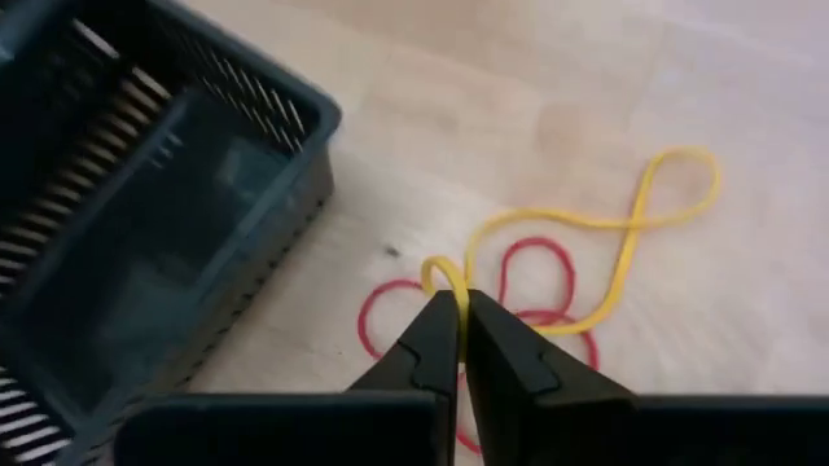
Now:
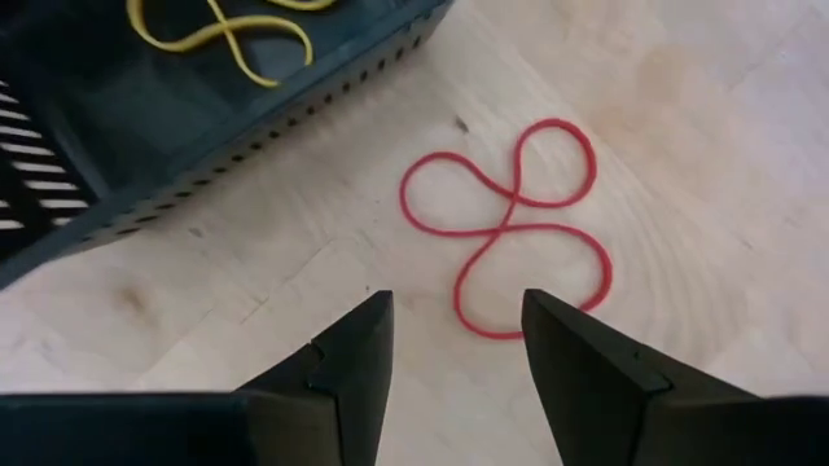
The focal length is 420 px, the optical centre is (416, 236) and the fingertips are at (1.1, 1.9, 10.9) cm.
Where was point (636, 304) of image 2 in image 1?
[637, 361]
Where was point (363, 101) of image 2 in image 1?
[298, 265]
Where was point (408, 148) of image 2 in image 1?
[354, 291]
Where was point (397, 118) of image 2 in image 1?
[334, 267]
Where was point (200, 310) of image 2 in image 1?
out of view
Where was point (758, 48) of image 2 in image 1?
[635, 78]
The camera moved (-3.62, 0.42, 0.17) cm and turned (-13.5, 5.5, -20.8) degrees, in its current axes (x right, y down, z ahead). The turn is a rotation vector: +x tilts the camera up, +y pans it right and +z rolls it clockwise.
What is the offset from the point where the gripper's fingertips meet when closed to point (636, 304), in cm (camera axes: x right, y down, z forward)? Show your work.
In image 1: (637, 361)
Lens distortion: small
Corrected for the turn = (637, 361) rotated by (13.5, -5.5, 20.8) degrees = (542, 314)
Disparity in x = 542 - 636 = -94 px
Pixels from centre = 542 - 416 = 126 px
Depth = (focal length * move right - pixels from centre * move ahead) / disparity = (420 * (-3.62) - 126 * 0.17) / (-94) = (-1520.4 - 21.42) / (-94) = -1541.82 / (-94) = 16.4 cm
Right of the camera = (x - centre x) * depth / focal length = (636 - 416) * 16.4 / 420 = 8.6 cm
Down from the camera = (y - centre y) * depth / focal length = (304 - 236) * 16.4 / 420 = 2.7 cm
Offset = (right, down, depth) - fingertips = (8.6, 2.7, 16.4) - (1.1, 1.9, 10.9) = (7.5, 0.8, 5.5) cm
If I closed now, would that point be between the fingertips? no
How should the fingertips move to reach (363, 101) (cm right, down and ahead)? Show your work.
In image 1: (298, 265)
Lens distortion: small
Corrected for the turn = (298, 265) rotated by (13.5, -5.5, 20.8) degrees = (266, 112)
Disparity in x = 266 - 363 = -97 px
Pixels from centre = 266 - 416 = -150 px
Depth = (focal length * move right - pixels from centre * move ahead) / disparity = (420 * (-3.62) - (-150) * 0.17) / (-97) = (-1520.4 - (-25.5)) / (-97) = -1494.9 / (-97) = 15.4 cm
Right of the camera = (x - centre x) * depth / focal length = (363 - 416) * 15.4 / 420 = -1.9 cm
Down from the camera = (y - centre y) * depth / focal length = (101 - 236) * 15.4 / 420 = -5.0 cm
Offset = (right, down, depth) - fingertips = (-1.9, -5.0, 15.4) - (1.1, 1.9, 10.9) = (-3.0, -6.9, 4.5) cm
If I closed now, would that point be between the fingertips? no
